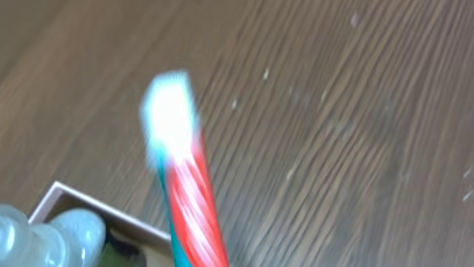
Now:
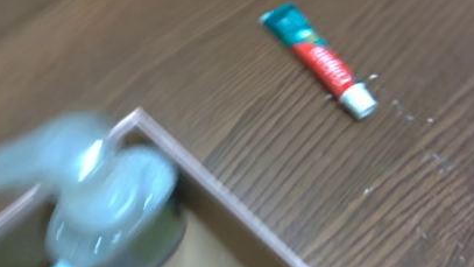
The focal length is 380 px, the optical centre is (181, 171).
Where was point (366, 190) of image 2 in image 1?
[288, 173]
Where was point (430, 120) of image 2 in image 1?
[324, 94]
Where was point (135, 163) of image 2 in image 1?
[66, 224]
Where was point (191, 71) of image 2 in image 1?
[113, 123]
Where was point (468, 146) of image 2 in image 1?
[361, 106]
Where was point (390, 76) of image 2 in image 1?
[280, 68]
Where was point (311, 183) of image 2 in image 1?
[241, 184]
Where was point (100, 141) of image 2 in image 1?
[12, 224]
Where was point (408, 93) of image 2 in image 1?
[299, 78]
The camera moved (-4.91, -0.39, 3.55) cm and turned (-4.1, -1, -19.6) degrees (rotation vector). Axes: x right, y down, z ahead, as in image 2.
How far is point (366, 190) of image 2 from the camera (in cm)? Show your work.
Same point in image 1: (288, 173)
Lens distortion: small
Without the rotation = (288, 173) rotated by (4.1, 1, 19.6) degrees = (293, 183)
Parallax in x = 293 - 366 = -73 px
Pixels from centre = 293 - 181 = 112 px
Depth = (focal length * move right - pixels from centre * move ahead) / parallax = (380 * (-4.91) - 112 * 3.55) / (-73) = (-1865.8 - 397.6) / (-73) = -2263.4 / (-73) = 31.0 cm
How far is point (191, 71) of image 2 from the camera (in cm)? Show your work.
Same point in image 1: (113, 123)
Lens distortion: small
Without the rotation = (113, 123) rotated by (4.1, 1, 19.6) degrees = (144, 77)
Parallax in x = 144 - 191 = -47 px
Pixels from centre = 144 - 181 = -37 px
Depth = (focal length * move right - pixels from centre * move ahead) / parallax = (380 * (-4.91) - (-37) * 3.55) / (-47) = (-1865.8 - (-131.35)) / (-47) = -1734.45 / (-47) = 36.9 cm
